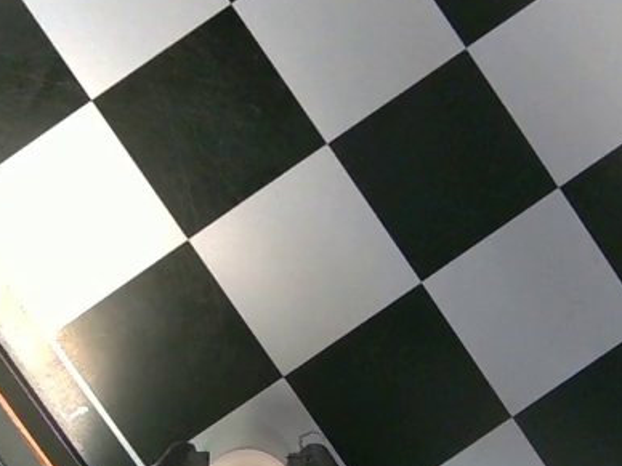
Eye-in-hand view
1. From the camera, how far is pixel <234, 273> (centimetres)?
11.7
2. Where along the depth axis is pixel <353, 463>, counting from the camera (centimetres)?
12.0
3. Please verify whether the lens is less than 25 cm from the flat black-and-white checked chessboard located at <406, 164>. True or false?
True.
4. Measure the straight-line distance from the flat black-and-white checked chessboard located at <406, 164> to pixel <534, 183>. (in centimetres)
2.5
